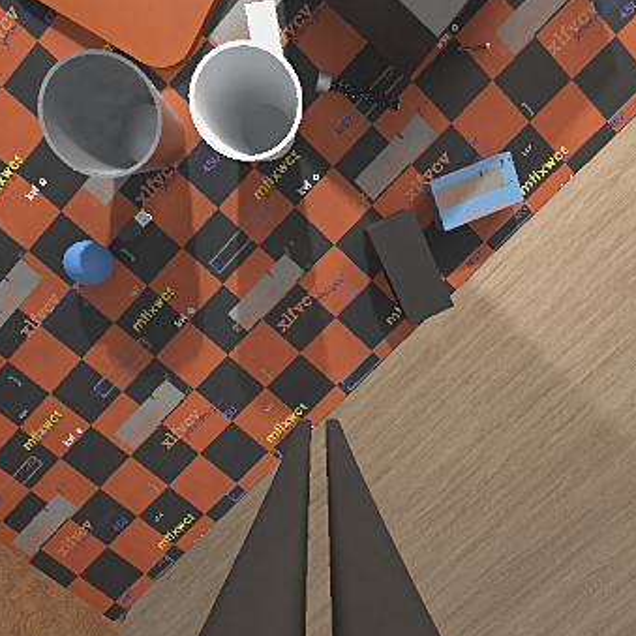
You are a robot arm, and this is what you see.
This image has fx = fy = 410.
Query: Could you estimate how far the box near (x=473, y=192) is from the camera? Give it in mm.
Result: 356
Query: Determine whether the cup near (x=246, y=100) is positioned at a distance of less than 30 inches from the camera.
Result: Yes.
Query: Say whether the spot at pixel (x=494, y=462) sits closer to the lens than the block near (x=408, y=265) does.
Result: No.
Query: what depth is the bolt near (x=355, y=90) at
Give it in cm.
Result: 34.3
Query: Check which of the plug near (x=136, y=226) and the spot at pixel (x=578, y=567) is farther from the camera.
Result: spot at pixel (x=578, y=567)
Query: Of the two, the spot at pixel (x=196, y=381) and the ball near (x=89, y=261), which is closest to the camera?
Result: ball near (x=89, y=261)
